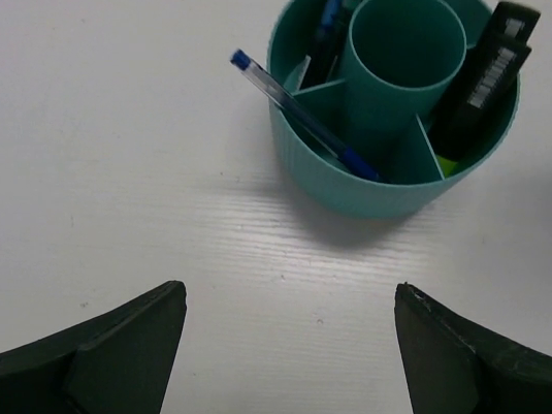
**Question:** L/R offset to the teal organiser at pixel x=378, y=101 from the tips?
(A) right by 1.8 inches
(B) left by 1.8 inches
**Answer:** (A)

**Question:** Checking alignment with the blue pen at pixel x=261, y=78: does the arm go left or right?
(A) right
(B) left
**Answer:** (B)

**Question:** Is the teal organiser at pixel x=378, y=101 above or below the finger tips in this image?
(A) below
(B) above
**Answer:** (B)

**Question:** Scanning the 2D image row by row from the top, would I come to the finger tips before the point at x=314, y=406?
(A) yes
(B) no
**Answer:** (A)

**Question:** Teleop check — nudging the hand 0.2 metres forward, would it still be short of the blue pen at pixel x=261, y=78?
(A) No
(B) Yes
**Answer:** (A)

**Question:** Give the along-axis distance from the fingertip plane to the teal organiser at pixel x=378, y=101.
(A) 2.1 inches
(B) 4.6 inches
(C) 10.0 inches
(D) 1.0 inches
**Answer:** (B)

